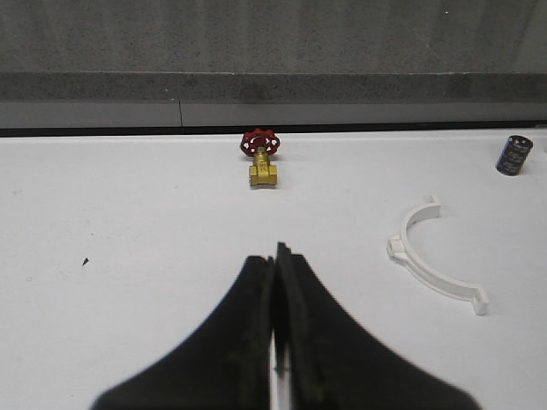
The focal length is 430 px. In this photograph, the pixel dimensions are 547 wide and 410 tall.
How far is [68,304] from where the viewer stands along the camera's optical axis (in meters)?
0.402

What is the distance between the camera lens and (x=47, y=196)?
509 mm

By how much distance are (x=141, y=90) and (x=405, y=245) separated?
14.88 inches

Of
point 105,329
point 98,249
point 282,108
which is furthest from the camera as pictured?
point 282,108

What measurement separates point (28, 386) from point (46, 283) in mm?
102

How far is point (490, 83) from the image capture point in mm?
592

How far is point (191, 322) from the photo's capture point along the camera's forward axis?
39.3 cm

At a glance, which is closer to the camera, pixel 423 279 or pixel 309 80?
pixel 423 279

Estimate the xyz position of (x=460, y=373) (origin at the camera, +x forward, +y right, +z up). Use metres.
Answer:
(0.368, 0.154, -0.139)

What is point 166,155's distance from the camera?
22.71 inches

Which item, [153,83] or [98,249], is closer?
[98,249]

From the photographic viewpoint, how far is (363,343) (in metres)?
0.077

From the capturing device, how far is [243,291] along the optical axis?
101 millimetres

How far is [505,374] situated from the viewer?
1.206ft

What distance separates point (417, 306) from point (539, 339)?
10.5 centimetres

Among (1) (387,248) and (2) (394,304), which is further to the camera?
(1) (387,248)

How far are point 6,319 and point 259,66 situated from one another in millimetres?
402

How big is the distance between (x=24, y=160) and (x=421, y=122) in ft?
1.819

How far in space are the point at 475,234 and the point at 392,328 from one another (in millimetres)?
168

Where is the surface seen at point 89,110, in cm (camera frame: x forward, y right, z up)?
(58.7, -25.0, 12.9)

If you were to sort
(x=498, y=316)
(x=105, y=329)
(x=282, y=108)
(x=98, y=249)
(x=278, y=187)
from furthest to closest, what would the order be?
(x=282, y=108), (x=278, y=187), (x=98, y=249), (x=498, y=316), (x=105, y=329)

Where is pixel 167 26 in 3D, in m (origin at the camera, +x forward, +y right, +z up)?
(0.654, -0.163, 0.274)

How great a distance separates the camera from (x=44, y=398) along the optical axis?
13.38 inches
